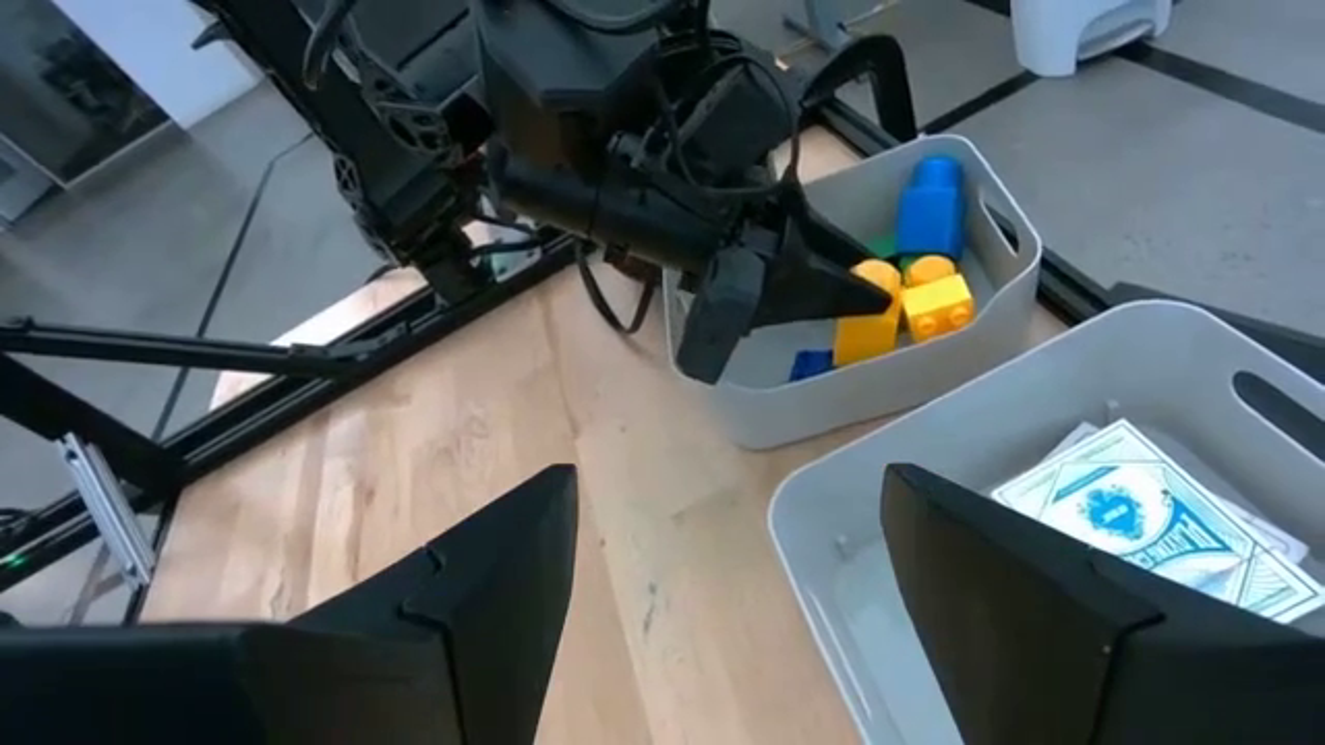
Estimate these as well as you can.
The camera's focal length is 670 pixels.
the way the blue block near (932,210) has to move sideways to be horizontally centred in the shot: left.
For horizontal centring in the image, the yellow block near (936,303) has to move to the left.
